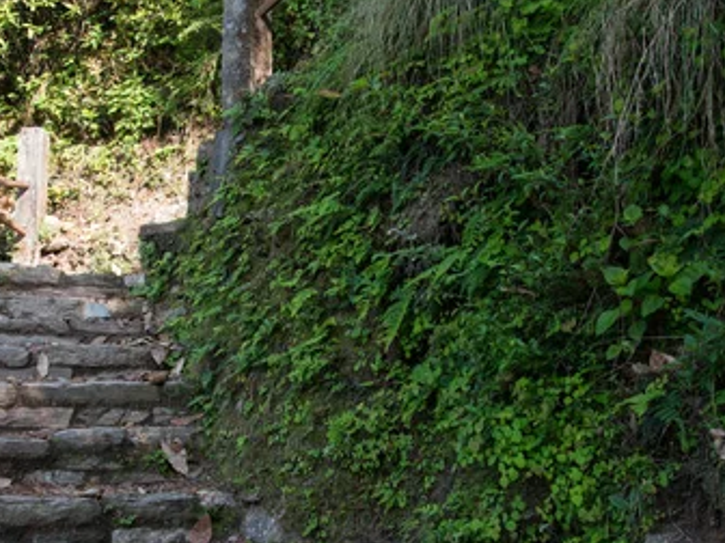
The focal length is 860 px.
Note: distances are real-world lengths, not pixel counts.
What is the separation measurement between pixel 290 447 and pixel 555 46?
1961 millimetres

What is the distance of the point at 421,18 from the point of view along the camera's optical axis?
391cm

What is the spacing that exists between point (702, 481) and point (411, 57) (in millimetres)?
2272

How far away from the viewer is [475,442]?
9.28ft

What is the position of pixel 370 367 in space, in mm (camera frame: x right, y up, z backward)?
(28, -390, -3473)

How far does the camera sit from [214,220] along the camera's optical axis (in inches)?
203

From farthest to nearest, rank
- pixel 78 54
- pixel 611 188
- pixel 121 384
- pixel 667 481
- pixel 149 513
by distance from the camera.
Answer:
pixel 78 54
pixel 121 384
pixel 149 513
pixel 611 188
pixel 667 481

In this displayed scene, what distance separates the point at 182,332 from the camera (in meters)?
4.84

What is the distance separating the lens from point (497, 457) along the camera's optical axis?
2783mm

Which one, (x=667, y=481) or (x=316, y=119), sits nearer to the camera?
(x=667, y=481)

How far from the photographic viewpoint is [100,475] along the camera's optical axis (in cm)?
389

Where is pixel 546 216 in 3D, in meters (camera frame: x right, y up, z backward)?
(0.65, 0.19, -3.14)

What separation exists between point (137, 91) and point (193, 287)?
14.9 feet

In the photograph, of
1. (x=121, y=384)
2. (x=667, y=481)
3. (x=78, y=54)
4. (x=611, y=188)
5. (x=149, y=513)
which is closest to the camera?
(x=667, y=481)

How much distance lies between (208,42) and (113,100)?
116cm

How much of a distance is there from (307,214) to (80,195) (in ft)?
17.1

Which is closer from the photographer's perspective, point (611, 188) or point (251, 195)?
point (611, 188)

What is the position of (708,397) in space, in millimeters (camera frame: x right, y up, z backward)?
(951, -351, -2436)

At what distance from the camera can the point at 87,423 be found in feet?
13.8

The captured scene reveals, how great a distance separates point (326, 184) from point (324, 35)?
1558 mm

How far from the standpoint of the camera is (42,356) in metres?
4.55

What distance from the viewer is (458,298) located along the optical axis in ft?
10.6
